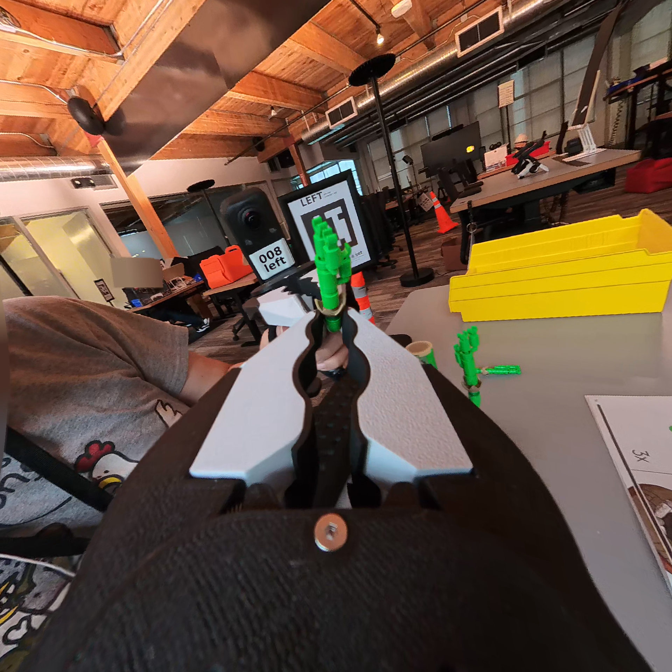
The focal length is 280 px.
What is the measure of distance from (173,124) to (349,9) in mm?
3078

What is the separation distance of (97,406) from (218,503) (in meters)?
0.35

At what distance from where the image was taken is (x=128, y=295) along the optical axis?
141.93 inches

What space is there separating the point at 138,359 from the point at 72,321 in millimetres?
81

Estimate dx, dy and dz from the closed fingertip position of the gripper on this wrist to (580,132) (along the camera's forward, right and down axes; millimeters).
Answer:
(1447, 1391, -1142)

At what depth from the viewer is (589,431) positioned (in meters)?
0.28

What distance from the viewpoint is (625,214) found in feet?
9.41

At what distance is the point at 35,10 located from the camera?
2.53m

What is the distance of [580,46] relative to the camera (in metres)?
4.89

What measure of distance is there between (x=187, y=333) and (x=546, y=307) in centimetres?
58.4

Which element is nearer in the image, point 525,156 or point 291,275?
point 291,275

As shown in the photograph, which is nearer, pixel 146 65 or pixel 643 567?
pixel 643 567

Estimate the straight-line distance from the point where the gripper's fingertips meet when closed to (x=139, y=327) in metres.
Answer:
0.37

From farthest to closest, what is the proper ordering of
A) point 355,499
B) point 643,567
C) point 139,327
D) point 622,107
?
point 622,107, point 139,327, point 355,499, point 643,567

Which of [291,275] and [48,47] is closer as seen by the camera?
[291,275]

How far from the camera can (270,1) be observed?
232.7 centimetres

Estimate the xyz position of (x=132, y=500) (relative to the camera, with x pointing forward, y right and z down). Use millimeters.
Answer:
(59, -43, 34)

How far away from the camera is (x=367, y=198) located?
3.48 metres

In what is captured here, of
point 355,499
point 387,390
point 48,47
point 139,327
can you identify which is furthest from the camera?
point 48,47

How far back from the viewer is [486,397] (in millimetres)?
371

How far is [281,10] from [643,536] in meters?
3.60

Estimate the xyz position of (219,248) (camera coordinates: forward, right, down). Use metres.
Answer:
(3.570, -1.478, -1.106)

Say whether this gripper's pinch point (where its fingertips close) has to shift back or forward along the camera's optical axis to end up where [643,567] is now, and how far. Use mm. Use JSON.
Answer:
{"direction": "forward", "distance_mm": 36}

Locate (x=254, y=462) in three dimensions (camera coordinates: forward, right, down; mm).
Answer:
(66, -19, 30)

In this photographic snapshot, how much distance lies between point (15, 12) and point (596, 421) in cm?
465.4

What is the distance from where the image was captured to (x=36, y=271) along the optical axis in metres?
4.08

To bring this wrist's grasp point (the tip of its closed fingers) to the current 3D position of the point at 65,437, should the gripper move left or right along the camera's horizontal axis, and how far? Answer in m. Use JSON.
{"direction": "left", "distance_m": 0.264}
